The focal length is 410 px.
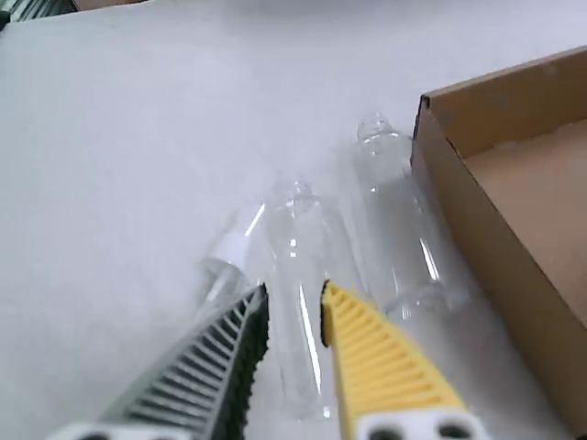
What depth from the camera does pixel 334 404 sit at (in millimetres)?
175

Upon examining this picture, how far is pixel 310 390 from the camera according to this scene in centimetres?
17.9

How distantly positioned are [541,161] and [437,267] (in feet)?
0.31

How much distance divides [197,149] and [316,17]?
17.0cm

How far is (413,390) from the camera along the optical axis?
88 millimetres

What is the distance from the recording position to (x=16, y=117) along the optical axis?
0.31m

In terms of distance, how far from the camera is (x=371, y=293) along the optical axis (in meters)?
0.20

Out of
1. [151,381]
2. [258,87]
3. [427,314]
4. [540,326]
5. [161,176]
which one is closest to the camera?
[151,381]

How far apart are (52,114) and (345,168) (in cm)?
22.6

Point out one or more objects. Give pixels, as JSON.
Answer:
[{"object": "clear bottle", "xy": [404, 228]}]

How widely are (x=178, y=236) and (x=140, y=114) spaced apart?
11.9 cm

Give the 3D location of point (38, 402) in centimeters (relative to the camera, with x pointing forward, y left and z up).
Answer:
(18.7, 11.6, -8.3)

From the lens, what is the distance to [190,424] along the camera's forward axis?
0.08 m

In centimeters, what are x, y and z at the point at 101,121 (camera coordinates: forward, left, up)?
(30.1, 14.0, 7.2)

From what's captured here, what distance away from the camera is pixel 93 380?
19.1 cm

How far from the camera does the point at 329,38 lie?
33.4 centimetres

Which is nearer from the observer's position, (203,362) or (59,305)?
(203,362)

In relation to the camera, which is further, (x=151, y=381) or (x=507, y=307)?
(x=507, y=307)
